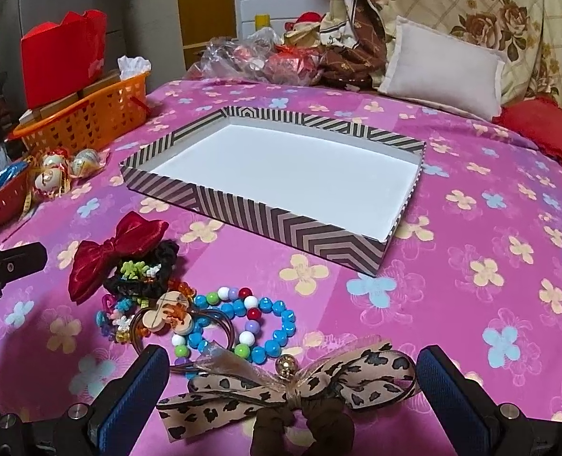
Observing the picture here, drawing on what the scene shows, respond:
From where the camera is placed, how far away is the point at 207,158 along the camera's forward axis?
38.7 cm

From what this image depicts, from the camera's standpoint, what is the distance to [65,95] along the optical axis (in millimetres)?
406

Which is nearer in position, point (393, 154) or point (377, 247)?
point (377, 247)

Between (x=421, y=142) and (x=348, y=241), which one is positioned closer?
(x=348, y=241)

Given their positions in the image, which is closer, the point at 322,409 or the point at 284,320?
the point at 322,409

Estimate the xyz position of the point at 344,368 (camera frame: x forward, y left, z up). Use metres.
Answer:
(0.123, -0.030, -0.065)

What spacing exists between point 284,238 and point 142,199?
19.4 cm

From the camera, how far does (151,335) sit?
18.4 centimetres

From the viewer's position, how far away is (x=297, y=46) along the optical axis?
0.948 m

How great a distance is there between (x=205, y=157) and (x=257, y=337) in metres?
0.286

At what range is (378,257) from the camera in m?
0.204

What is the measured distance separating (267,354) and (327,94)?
66.7 centimetres

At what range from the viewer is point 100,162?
40.7 cm

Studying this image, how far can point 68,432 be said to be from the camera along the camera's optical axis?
4.6cm

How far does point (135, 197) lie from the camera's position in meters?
0.331

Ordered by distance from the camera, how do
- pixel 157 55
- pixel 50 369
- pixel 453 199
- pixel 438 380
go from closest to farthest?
pixel 438 380
pixel 50 369
pixel 453 199
pixel 157 55

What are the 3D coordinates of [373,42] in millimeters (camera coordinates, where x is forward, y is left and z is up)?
(817, -302, 643)

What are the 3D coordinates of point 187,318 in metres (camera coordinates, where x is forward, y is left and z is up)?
(0.178, 0.061, -0.058)

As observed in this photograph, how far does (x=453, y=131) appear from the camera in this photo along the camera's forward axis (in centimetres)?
46.7

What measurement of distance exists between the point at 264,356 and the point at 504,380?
0.168m

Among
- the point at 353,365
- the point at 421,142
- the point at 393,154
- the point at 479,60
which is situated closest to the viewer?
the point at 353,365

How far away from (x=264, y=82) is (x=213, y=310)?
83.3cm

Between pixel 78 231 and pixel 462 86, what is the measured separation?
100.7 centimetres
